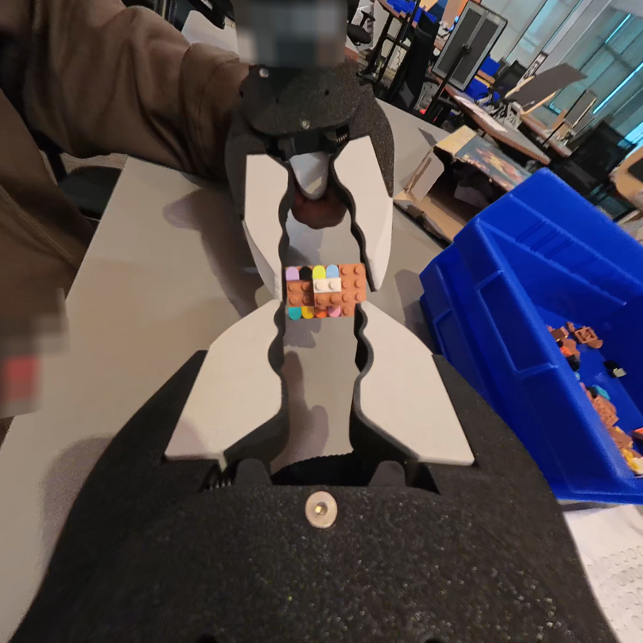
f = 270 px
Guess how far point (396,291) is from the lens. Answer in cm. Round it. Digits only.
31
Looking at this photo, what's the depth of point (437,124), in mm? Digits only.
2598
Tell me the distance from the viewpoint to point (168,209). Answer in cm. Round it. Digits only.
24
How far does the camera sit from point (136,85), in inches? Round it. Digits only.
9
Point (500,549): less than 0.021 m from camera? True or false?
False
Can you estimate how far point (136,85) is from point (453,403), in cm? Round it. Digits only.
33
